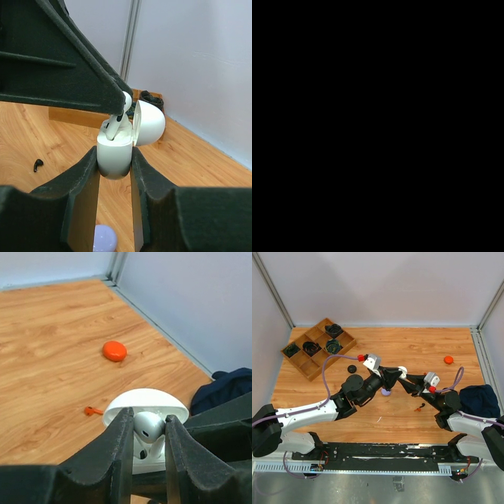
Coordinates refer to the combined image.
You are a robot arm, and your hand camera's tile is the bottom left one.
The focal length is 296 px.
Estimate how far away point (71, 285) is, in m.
0.72
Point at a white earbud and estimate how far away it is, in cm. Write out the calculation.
Position in the image: (148, 425)
Edges: (149, 412), (149, 443)
Span in the image = 443 - 412 = 31 px
Actual span: about 1.5 cm
Distance from the camera = focal length * actual span / span in the image = 296 * 1.5 / 31 = 14.3 cm
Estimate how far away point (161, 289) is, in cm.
79.4
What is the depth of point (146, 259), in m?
0.79
